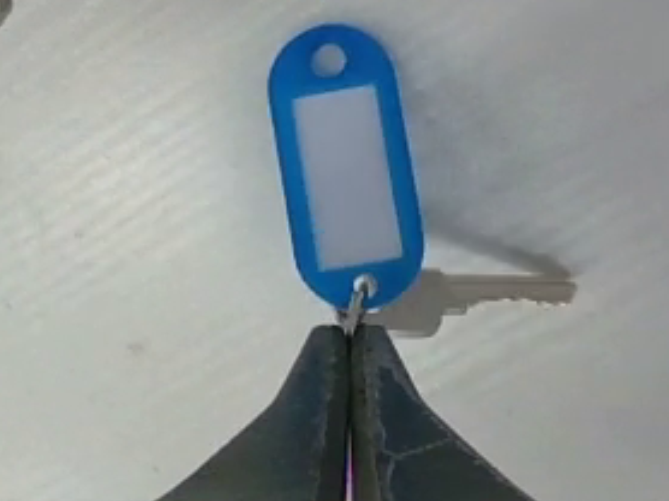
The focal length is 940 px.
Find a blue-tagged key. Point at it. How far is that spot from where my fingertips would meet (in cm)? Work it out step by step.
Where the fingertips would meet: at (351, 343), depth ~ 14.9 cm
Blue-tagged key: at (333, 95), depth ~ 15.8 cm
Ahead = object depth - fingertip depth = 15.8 - 14.9 = 0.9 cm
Right of the fingertips ~ -0.3 cm
Down from the fingertips ~ -4.1 cm
Total distance = sqrt(ahead**2 + right**2 + down**2) = sqrt(0.9**2 + (-0.3)**2 + (-4.1)**2) = 4.2 cm
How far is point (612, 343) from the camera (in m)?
0.192
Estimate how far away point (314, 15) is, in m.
0.159
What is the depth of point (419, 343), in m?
0.190
